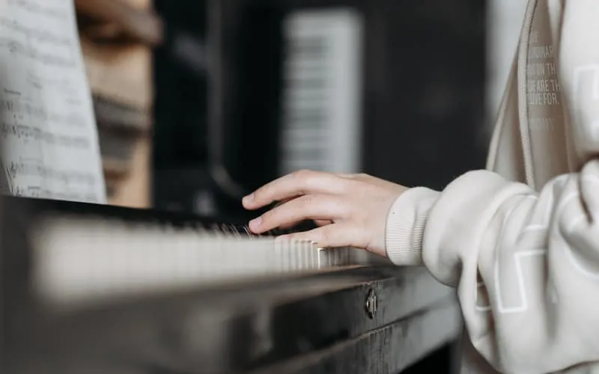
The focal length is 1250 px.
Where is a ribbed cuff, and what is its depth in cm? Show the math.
Location: (408, 225)
Endpoints: (397, 264), (419, 187)
Apparent size = sqrt((419 - 397)^2 + (264 - 187)^2) = 80 px
True size: about 8.5 cm
Depth = focal length * true size / apparent size = 1250 * 8.5 / 80 = 132.8 cm
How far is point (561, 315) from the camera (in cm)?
115.6
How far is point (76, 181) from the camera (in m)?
1.53
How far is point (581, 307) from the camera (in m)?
1.15
